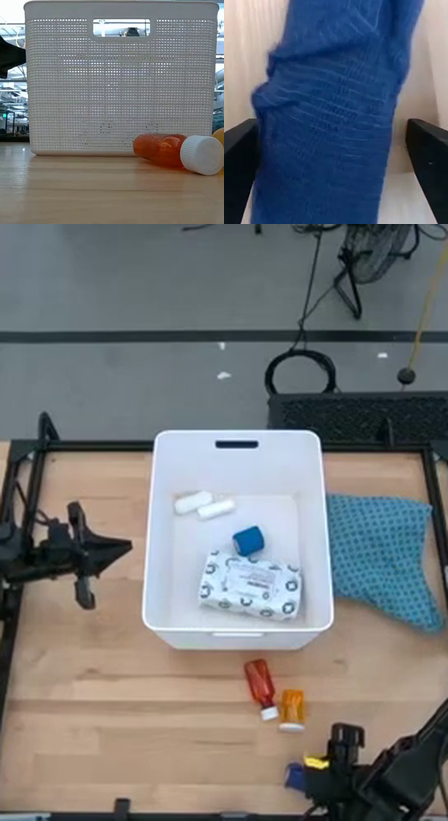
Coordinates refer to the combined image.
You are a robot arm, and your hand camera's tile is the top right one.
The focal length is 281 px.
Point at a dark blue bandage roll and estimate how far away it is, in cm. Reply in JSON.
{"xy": [338, 88], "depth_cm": 8.1}
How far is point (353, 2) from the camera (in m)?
0.080
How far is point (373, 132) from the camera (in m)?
0.082
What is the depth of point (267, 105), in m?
0.085
